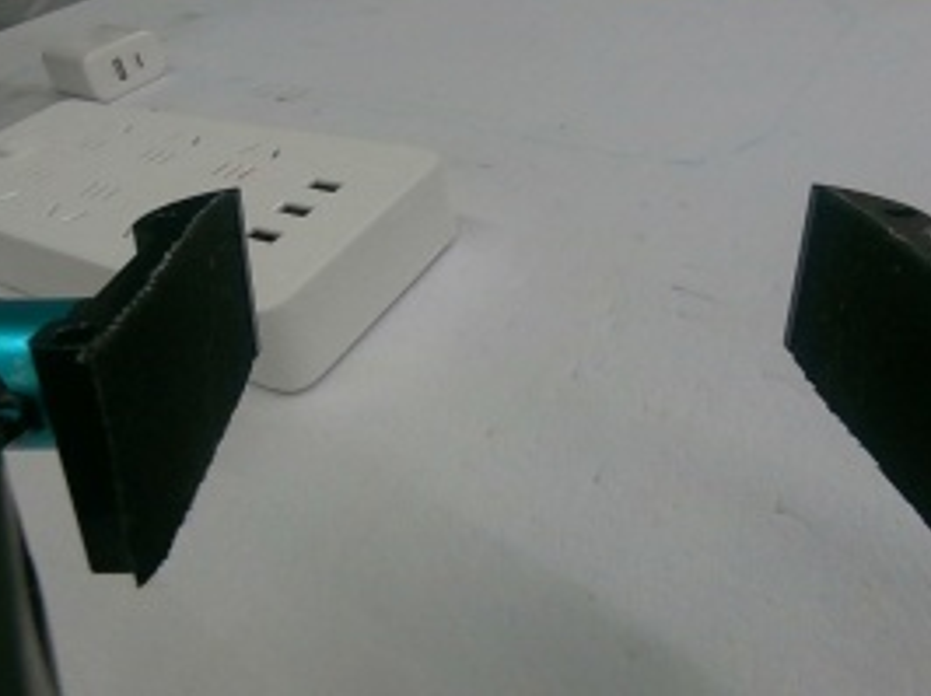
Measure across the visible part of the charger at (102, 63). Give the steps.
Physical size ≈ 6.2 cm
Edges: (57, 83), (160, 38)
Size in pixels = √((160 - 57)² + (83 - 38)²) = 112 px
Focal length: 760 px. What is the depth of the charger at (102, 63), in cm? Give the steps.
Distance from the camera = focal length · physical size / size in pixels = 760 · 6.2 / 112 = 42.1 cm
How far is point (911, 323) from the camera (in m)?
0.086
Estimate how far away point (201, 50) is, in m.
0.470
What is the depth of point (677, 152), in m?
0.273
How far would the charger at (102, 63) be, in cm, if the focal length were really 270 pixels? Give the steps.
Distance from the camera = focal length · physical size / size in pixels = 270 · 6.2 / 112 = 14.9 cm
